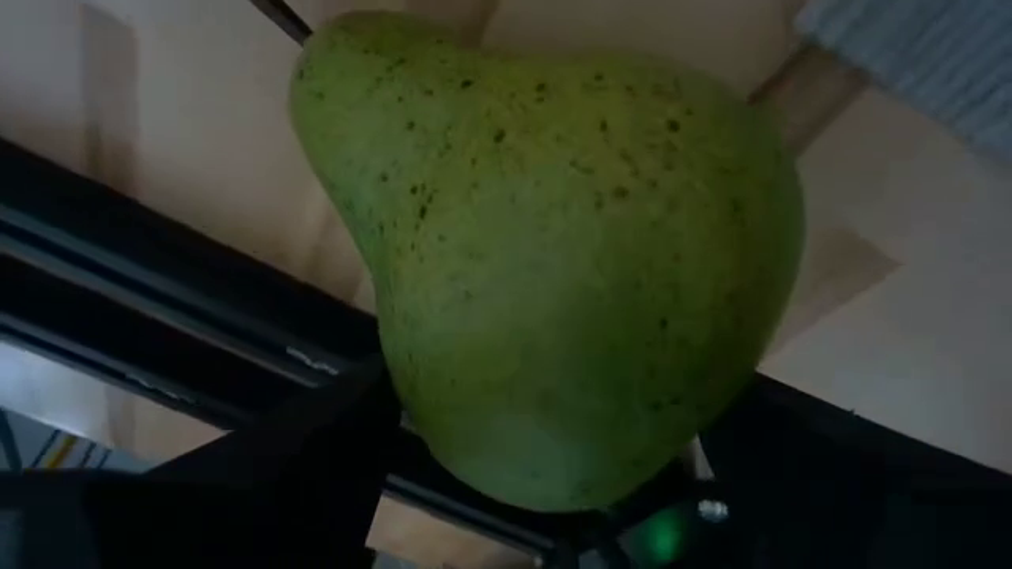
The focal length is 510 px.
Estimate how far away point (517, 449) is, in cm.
7.4
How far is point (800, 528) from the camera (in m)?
0.074
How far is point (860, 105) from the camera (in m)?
0.104
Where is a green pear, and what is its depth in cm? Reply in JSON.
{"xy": [563, 190], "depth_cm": 6.5}
